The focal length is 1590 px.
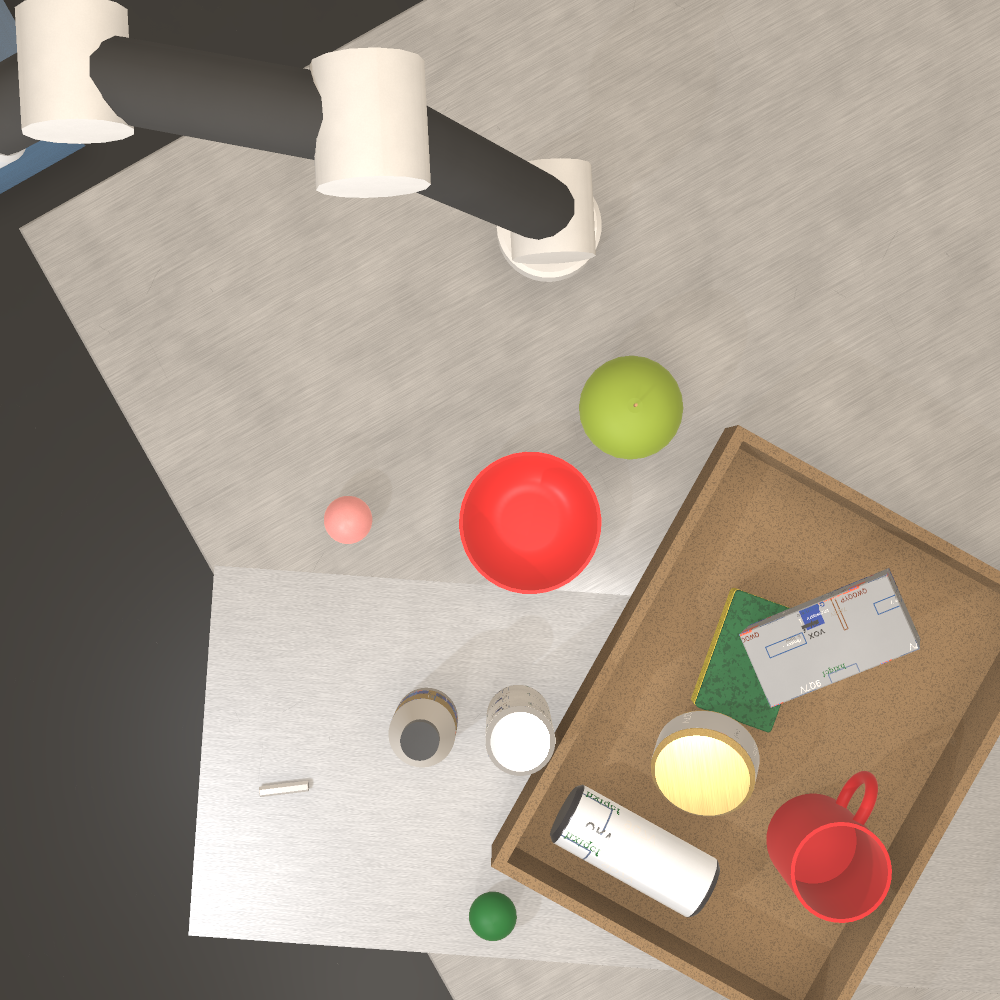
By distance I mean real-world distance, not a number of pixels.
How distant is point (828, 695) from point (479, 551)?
316 mm

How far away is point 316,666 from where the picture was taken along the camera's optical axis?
1.332 m

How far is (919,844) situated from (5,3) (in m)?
1.544

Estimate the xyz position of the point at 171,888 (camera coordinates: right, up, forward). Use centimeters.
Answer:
(-42.5, -50.3, 206.1)

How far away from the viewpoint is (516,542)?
52.24 inches

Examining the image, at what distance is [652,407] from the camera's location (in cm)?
125.4

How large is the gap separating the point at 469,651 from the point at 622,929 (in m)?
0.256

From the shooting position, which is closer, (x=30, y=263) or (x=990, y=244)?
(x=990, y=244)

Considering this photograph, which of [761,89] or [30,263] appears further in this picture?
[30,263]

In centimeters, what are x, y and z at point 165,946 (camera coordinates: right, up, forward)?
(-43.3, -57.9, 206.2)

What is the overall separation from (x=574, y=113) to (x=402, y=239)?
0.178m

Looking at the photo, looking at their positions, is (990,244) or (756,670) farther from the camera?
(990,244)

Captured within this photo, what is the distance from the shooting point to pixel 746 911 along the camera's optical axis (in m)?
1.331

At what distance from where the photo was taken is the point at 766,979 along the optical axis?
4.369ft

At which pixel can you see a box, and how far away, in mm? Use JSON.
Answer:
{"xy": [830, 638], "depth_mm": 1205}

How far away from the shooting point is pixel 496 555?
4.337 ft

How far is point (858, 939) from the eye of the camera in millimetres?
1285

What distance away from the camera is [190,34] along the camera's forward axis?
2049 mm
